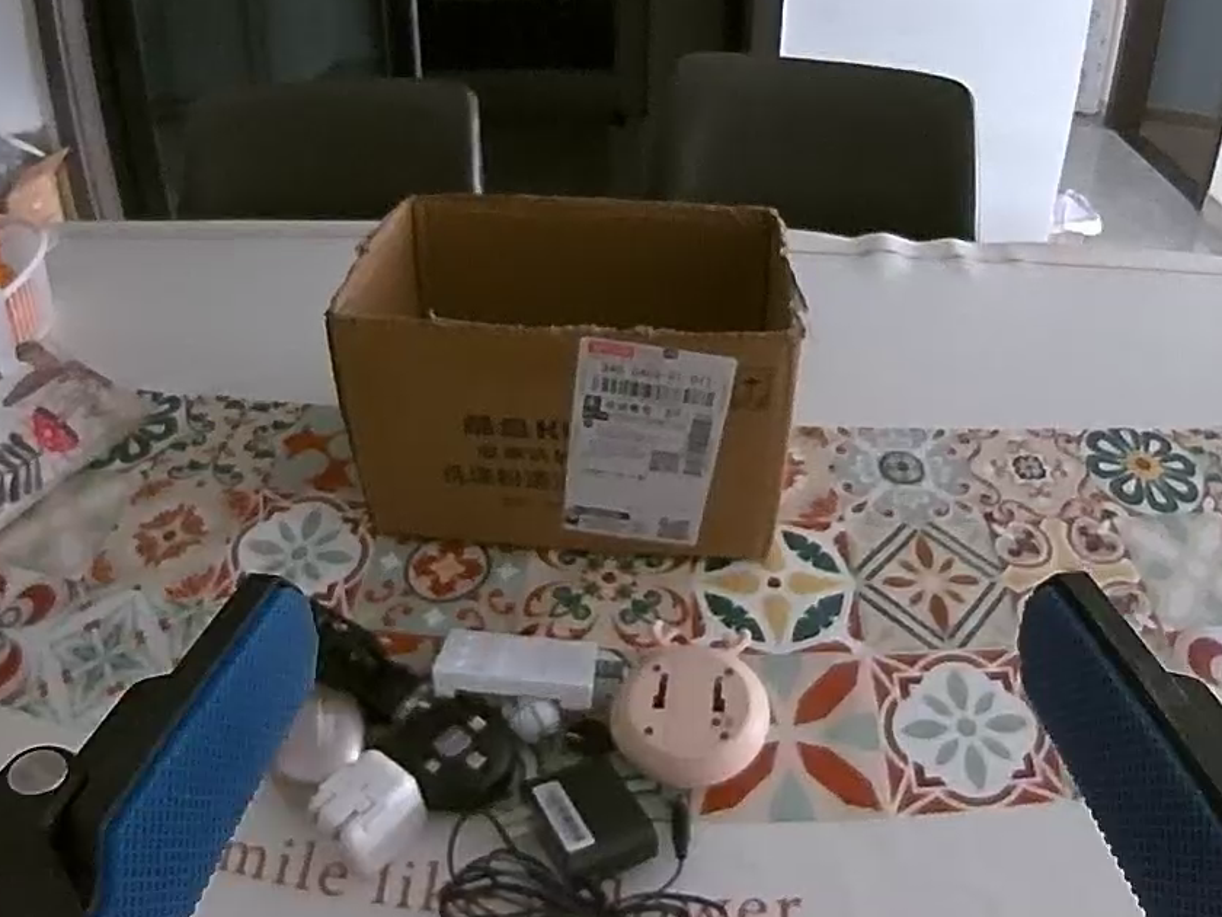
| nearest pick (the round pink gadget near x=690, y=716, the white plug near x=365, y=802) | The white plug. |
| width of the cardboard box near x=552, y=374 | 23.2 cm. |
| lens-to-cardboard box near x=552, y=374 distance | 43.5 cm. |
